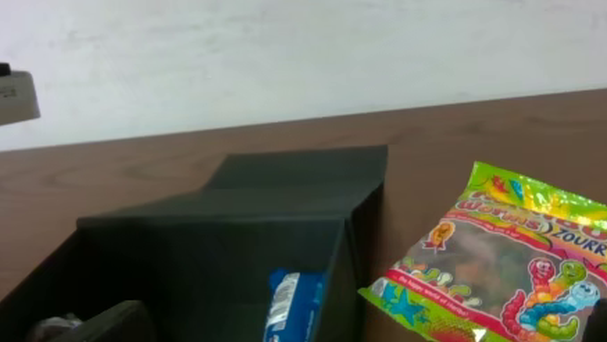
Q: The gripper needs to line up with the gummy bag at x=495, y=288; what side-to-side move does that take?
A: 83 millimeters to the right
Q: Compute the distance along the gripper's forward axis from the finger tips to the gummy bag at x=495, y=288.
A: 158 millimeters
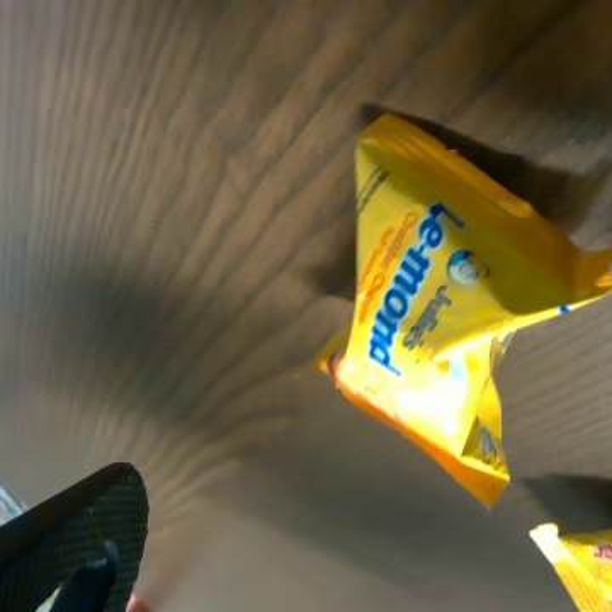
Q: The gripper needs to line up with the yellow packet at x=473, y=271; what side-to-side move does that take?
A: 19 millimeters to the right
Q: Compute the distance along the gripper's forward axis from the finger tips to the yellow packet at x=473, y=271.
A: 30 millimeters
